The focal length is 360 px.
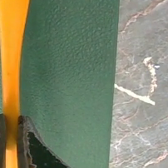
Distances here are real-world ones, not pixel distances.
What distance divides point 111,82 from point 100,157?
0.04m

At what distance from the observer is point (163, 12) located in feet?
0.56

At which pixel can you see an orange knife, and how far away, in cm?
(13, 8), 12.9 cm

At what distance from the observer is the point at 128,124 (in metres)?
0.19

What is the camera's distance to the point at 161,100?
0.613 feet

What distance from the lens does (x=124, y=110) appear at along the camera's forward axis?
0.18m

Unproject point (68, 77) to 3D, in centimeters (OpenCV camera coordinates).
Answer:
(-0.8, -0.3, 17.2)

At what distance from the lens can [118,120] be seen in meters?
0.19

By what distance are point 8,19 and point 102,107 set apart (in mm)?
72

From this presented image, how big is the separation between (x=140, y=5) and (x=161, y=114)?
0.187 ft

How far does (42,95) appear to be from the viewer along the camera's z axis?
0.17 meters

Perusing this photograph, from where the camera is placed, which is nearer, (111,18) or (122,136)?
(111,18)

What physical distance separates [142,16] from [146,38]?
1.1 centimetres

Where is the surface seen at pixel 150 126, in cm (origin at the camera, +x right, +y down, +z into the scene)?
(3.2, 2.2, 19.2)

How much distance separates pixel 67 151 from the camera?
189 mm

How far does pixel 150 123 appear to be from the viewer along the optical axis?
191 millimetres
